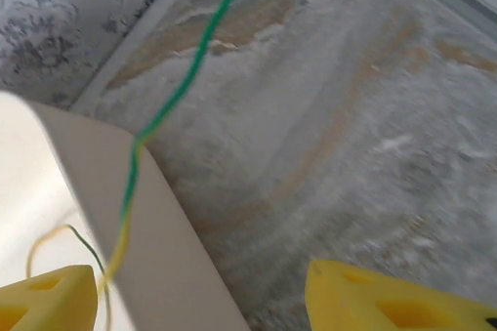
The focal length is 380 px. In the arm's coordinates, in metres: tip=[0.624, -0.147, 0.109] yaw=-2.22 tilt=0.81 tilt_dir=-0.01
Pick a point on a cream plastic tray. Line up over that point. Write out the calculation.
Cream plastic tray: at (16, 167)
Where the gripper would land: (304, 246)
Gap right in the image ≈ -0.158 m
Gap up in the image ≈ 0.043 m
Image right, in the arm's axes = (cos(yaw), sin(yaw)) = (cos(-2.22), sin(-2.22)) = (-0.605, -0.797)
Image up, in the arm's axes = (-sin(yaw), cos(yaw)) = (0.797, -0.605)
Move = gap right * image right + gap up * image up = -0.158 * (-0.605, -0.797) + 0.043 * (0.797, -0.605) = (0.130, 0.100) m
New position = tip + move = (0.624, -0.147) + (0.130, 0.100) = (0.754, -0.047) m
Distance to move = sqrt(0.130^2 + 0.100^2) = 0.164 m
Already lined up (within 0.02 m)? 0.164 >= 0.02, so no
